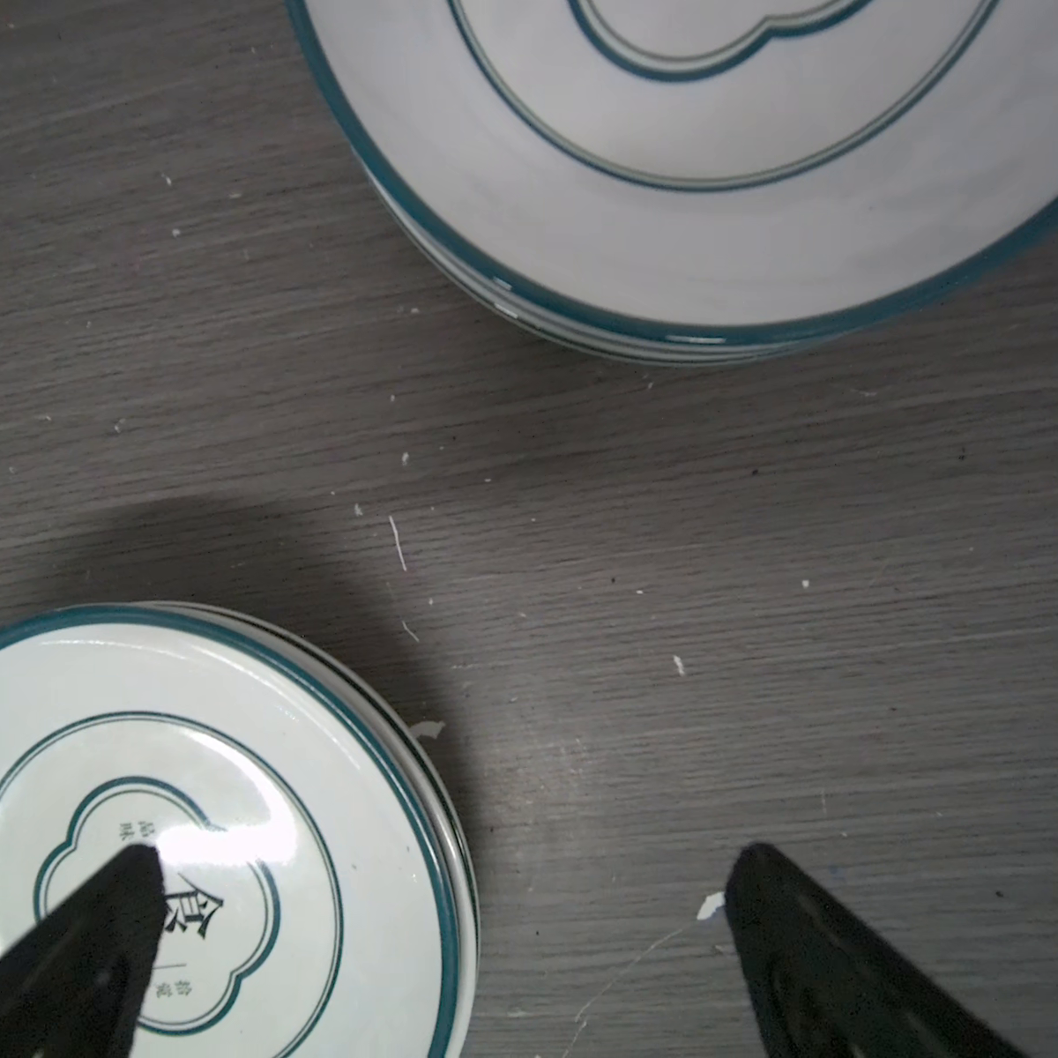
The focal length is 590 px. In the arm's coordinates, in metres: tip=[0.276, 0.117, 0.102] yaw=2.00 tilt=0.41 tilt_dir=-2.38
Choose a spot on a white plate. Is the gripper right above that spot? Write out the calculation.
White plate: pixel (115, 725)
Spot straight below the gripper: (501, 685)
Gap right in the picture ≈ -0.101 m
Gap up in the picture ≈ -0.002 m
Picture right, in the arm's axes = (cos(yaw), sin(yaw)) = (cos(2.00), sin(2.00)) = (-0.416, 0.909)
Picture up, in the arm's axes = (-sin(yaw), cos(yaw)) = (-0.909, -0.416)
Move = gap right * picture right + gap up * picture up = -0.101 * (-0.416, 0.909) + (-0.002) * (-0.909, -0.416) = (0.044, -0.091) m
Target = tip + move = (0.276, 0.117) + (0.044, -0.091) = (0.320, 0.026) m
Length of the move = sqrt(0.044^2 + (-0.091)^2) = 0.101 m
Lined up (within 0.02 m)? 0.101 >= 0.02, so no
